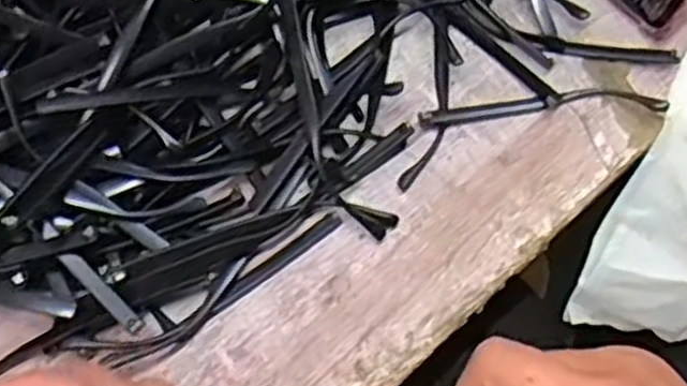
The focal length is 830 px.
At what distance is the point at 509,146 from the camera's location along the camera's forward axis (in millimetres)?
451

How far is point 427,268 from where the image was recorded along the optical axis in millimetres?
428

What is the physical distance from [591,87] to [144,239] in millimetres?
257

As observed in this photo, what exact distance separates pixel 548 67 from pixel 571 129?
4.1cm

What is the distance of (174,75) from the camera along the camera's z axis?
0.432 meters

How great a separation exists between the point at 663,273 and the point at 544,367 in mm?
240

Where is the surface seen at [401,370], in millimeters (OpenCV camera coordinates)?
(29, 84, 413)

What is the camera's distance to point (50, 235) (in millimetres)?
412

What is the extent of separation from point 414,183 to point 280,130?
7.6cm

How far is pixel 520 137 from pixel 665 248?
0.109 metres

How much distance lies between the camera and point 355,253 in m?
0.432

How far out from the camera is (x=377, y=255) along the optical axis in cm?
43.1

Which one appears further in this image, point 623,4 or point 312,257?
point 623,4

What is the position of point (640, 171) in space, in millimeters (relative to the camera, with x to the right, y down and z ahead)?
(169, -12, 461)

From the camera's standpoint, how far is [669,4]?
451 mm

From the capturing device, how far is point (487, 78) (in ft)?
1.525

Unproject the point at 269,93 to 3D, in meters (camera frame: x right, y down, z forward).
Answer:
(-0.039, -0.054, 0.454)

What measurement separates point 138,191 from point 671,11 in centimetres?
30.6

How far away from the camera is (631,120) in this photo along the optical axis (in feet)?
1.483
